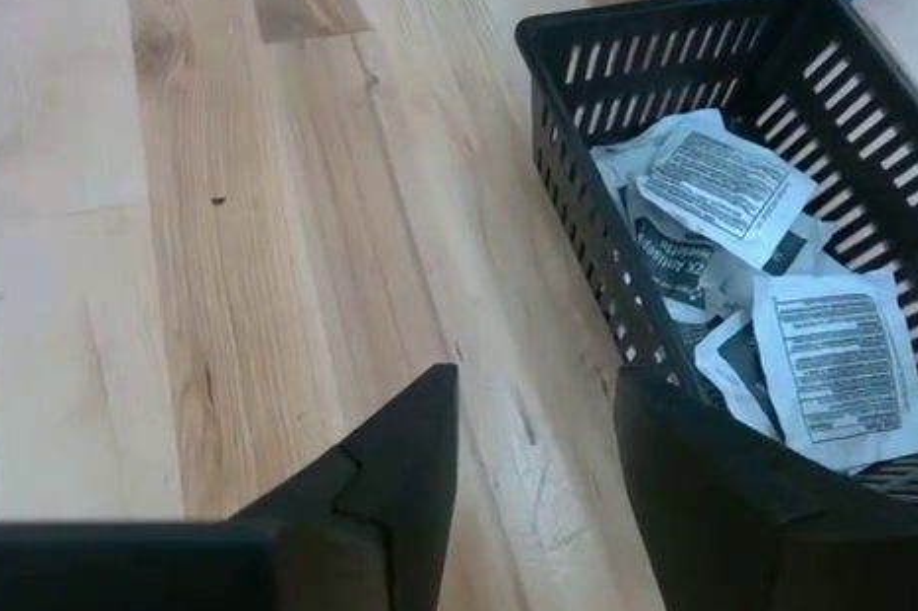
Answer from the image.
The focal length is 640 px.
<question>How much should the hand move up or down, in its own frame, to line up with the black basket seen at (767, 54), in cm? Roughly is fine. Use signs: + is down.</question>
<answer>-5</answer>
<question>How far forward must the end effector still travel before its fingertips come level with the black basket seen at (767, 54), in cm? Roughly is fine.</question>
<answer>13</answer>
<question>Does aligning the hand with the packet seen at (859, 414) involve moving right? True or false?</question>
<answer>true</answer>
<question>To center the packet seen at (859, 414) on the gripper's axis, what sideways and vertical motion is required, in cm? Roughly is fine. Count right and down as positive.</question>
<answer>(10, 4)</answer>
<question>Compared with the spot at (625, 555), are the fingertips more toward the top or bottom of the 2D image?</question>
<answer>top</answer>
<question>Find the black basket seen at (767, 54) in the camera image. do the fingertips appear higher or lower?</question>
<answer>lower</answer>
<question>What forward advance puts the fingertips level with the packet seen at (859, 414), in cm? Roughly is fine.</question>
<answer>6</answer>
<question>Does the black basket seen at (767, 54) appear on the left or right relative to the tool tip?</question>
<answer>right</answer>
